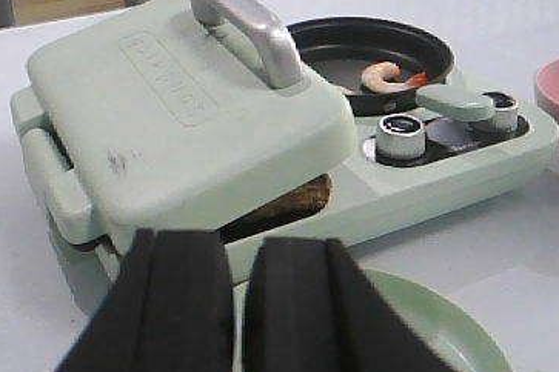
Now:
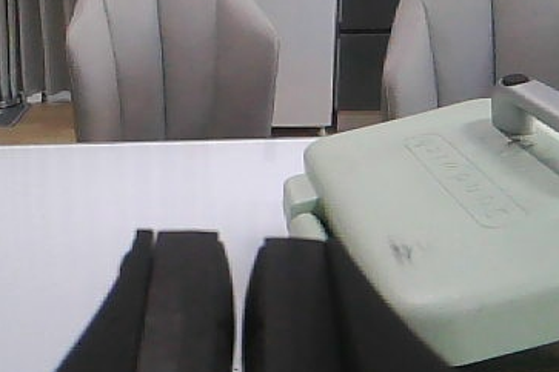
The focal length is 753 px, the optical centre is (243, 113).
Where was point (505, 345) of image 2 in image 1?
[207, 225]
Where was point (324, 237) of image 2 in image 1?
[53, 151]
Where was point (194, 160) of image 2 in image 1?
out of view
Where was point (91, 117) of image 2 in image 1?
out of view
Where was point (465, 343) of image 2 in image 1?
hidden
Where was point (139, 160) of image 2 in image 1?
out of view
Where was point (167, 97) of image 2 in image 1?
out of view
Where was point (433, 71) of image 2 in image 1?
out of view
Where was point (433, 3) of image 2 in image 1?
out of view
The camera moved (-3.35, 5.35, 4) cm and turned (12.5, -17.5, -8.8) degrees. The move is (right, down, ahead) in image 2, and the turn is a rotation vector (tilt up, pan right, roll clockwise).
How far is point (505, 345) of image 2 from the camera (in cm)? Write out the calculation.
Match in image 1: (207, 225)
Lens distortion: small
Without the rotation = (207, 225) rotated by (-12.5, 17.5, 8.8) degrees = (414, 419)
Shift in x = 414 - 505 = -91 px
Pixels from centre = 414 - 243 = 171 px
Depth = (focal length * move right - pixels from centre * move ahead) / shift = (753 * (-3.35) - 171 * 4) / (-91) = (-2522.55 - 684) / (-91) = -3206.55 / (-91) = 35.2 cm
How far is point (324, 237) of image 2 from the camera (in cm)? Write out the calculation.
Match in image 1: (53, 151)
Lens distortion: small
Without the rotation = (53, 151) rotated by (-12.5, 17.5, 8.8) degrees = (268, 305)
Shift in y = 305 - 237 = 68 px
Pixels from centre = 305 - 113 = 192 px
Depth = (focal length * move down - pixels from centre * move ahead) / shift = (753 * 5.35 - 192 * 4) / 68 = (4028.55 - 768) / 68 = 3260.55 / 68 = 47.9 cm
